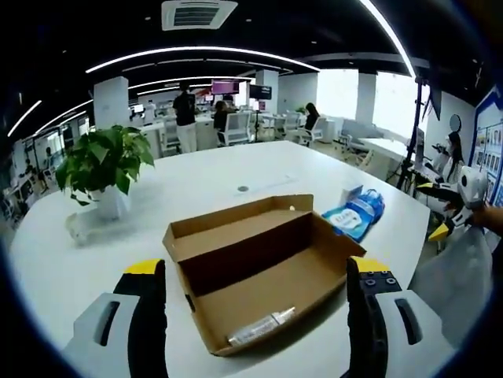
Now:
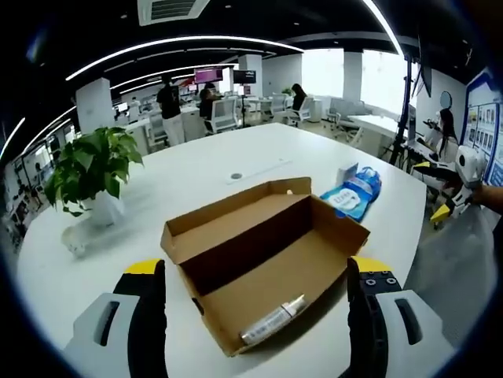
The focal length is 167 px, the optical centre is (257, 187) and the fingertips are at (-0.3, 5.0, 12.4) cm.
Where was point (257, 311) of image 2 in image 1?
[247, 317]
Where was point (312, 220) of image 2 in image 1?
[312, 236]
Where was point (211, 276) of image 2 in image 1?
[207, 278]
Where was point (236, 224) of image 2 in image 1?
[238, 233]
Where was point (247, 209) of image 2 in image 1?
[249, 220]
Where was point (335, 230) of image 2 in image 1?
[334, 247]
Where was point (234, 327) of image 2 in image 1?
[222, 329]
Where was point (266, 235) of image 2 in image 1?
[265, 245]
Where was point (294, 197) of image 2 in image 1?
[296, 212]
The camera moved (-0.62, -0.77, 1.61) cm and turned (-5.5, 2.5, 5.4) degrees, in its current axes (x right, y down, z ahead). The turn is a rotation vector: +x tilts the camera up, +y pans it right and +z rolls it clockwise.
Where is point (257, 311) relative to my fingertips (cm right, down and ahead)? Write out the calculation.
Match in image 1: (247, 317)
Lens distortion: too large to triangulate
Depth ≈ 22.0 cm
Right of the camera ≈ -0.1 cm
Down from the camera ≈ 20.4 cm
Offset = (right, down, depth) - fingertips = (-0.1, 20.4, 22.0) - (-0.3, 5.0, 12.4) = (0.2, 15.4, 9.6) cm
Would the fingertips close on that exact spot? no
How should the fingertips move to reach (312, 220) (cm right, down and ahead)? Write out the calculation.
Match in image 1: (312, 236)
Lens distortion: small
With the camera's turn undone = (312, 236) rotated by (5.5, -2.5, -5.4) degrees = (306, 214)
Parallax in x = 306 - 312 = -6 px, too small to triangulate
Depth ≈ 35.8 cm
Right of the camera ≈ 12.4 cm
Down from the camera ≈ 7.3 cm
Offset = (right, down, depth) - fingertips = (12.4, 7.3, 35.8) - (-0.3, 5.0, 12.4) = (12.7, 2.3, 23.4) cm
Would the fingertips close on that exact spot? no
